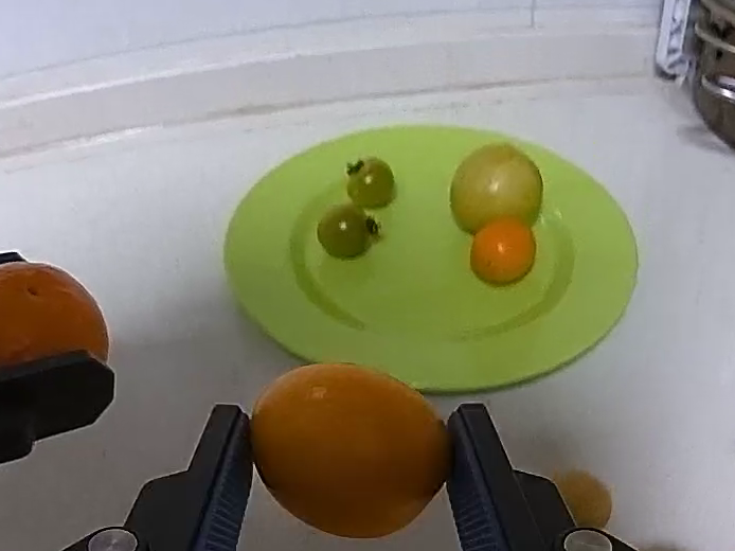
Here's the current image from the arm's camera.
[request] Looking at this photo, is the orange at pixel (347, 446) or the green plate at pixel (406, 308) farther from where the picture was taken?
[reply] the green plate
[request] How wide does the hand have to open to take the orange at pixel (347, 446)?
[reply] 35 millimeters
